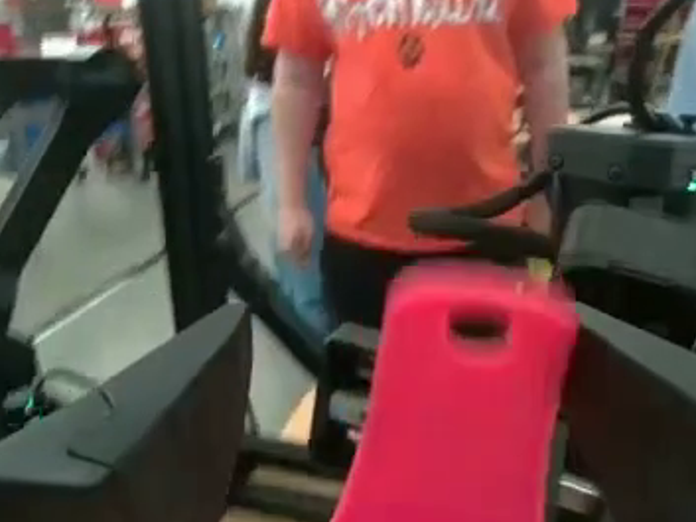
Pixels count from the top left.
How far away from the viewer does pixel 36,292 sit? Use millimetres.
2694 mm.
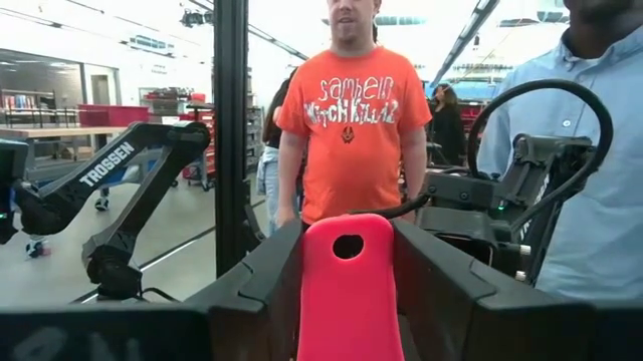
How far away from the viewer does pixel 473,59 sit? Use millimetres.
4457 mm.
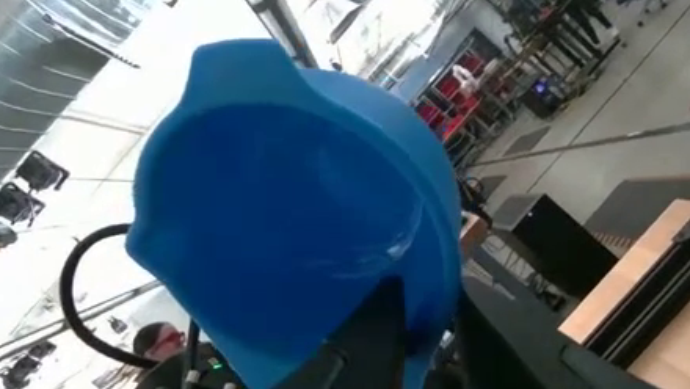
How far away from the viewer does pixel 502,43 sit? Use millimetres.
4944 mm.
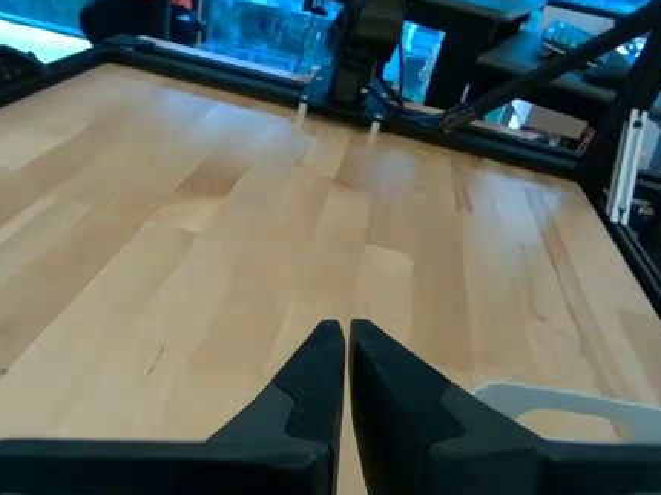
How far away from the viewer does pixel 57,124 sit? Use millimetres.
539 mm.
